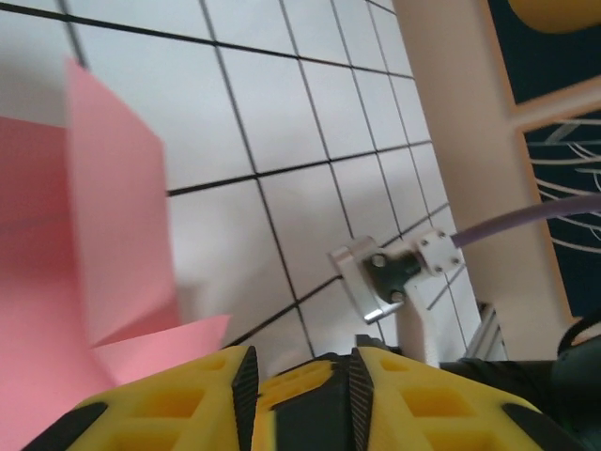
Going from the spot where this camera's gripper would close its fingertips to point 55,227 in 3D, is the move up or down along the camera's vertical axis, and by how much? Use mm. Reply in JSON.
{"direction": "up", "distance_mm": 34}

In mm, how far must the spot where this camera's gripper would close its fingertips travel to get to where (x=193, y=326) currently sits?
114

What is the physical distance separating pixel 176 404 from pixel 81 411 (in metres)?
0.02

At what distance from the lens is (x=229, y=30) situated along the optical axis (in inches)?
11.08

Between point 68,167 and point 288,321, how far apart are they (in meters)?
0.17

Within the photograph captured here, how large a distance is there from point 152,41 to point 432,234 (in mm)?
201

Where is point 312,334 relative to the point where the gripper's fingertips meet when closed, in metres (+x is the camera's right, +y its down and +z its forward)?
(0.009, 0.048, 0.194)

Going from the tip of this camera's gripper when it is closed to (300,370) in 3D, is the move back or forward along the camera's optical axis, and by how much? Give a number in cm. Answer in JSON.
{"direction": "forward", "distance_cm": 11.4}

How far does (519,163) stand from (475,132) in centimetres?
8.1

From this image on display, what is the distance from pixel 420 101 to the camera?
627 mm

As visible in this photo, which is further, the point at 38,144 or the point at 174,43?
the point at 174,43

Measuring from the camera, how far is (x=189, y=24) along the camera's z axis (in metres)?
0.25

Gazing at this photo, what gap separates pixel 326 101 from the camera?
0.37 meters

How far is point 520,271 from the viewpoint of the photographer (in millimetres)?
612

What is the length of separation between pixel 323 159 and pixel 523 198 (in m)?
0.41

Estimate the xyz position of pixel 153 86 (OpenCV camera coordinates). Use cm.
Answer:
(-8.7, -8.5, 22.2)

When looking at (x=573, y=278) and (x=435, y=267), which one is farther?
(x=573, y=278)

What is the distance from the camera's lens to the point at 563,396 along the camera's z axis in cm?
16.1

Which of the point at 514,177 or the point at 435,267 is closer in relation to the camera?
the point at 435,267

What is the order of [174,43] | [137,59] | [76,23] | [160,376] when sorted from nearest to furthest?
[160,376]
[76,23]
[137,59]
[174,43]

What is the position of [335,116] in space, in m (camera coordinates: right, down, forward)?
(0.037, -0.111, 0.373)

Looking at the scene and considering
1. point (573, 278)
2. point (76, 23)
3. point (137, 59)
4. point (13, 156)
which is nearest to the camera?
point (13, 156)

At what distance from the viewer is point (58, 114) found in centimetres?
18.0

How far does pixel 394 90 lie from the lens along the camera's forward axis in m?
0.50

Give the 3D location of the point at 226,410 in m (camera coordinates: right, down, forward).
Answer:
(-0.012, 0.031, 0.064)

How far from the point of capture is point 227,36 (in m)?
0.28

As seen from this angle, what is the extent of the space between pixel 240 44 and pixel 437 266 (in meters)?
0.23
